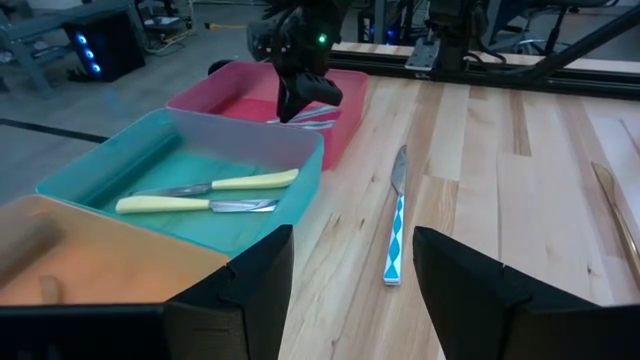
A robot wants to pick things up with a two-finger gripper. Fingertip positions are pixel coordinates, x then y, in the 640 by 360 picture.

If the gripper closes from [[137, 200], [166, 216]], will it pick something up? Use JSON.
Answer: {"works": false, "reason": "slips"}

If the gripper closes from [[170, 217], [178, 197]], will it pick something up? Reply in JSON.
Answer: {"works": true}

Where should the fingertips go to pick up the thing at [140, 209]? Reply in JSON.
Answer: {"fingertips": [[160, 226], [173, 190]]}

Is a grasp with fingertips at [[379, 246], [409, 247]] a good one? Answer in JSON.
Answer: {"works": true}

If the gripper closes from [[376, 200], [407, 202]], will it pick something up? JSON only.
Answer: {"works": false, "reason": "off_balance"}

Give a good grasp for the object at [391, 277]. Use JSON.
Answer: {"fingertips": [[380, 234], [412, 239]]}

